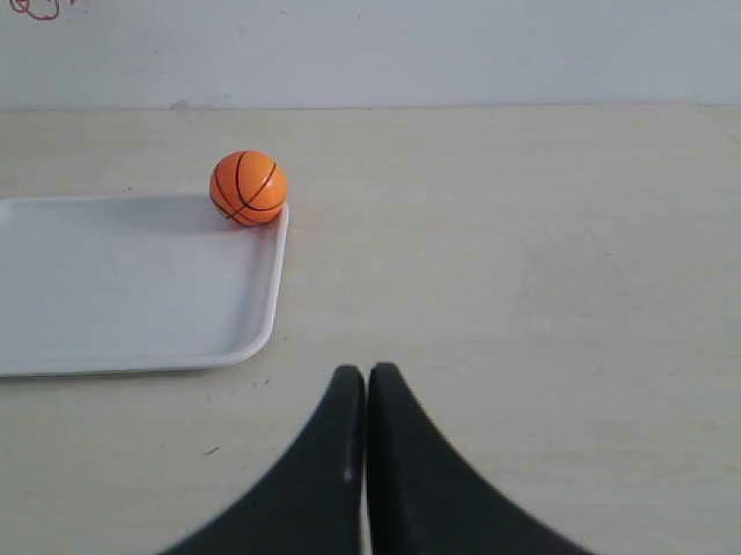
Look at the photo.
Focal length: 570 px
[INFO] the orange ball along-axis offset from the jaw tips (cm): 31.5
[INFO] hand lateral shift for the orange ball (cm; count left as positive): 8.5
